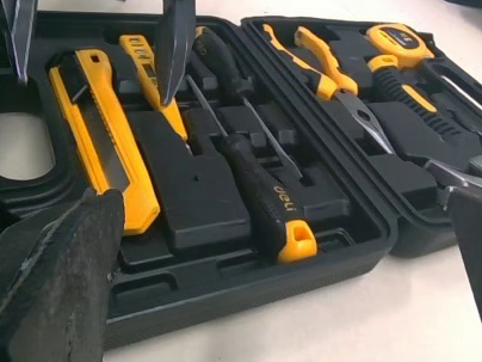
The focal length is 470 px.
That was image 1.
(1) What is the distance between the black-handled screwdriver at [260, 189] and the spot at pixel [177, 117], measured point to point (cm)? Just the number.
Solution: 7.3
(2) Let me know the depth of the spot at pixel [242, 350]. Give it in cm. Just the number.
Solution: 19.9
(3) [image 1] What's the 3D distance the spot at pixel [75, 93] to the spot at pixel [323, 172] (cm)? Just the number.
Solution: 14.4
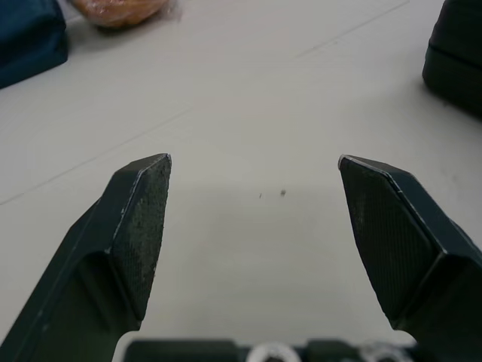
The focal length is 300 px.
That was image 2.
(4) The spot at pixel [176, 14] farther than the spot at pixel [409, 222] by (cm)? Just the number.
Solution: 34.7
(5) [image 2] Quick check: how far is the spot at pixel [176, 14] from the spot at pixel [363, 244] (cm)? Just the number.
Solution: 42.6
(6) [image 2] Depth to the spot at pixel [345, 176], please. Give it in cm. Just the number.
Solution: 9.6
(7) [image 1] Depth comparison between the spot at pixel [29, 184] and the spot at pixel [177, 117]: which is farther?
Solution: spot at pixel [177, 117]
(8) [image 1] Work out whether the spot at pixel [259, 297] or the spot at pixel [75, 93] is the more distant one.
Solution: spot at pixel [75, 93]
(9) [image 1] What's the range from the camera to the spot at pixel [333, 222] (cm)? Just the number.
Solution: 24.7
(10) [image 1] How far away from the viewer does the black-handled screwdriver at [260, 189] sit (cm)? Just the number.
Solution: 23.8
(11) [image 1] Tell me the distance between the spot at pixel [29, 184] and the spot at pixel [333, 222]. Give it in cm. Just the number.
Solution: 14.7
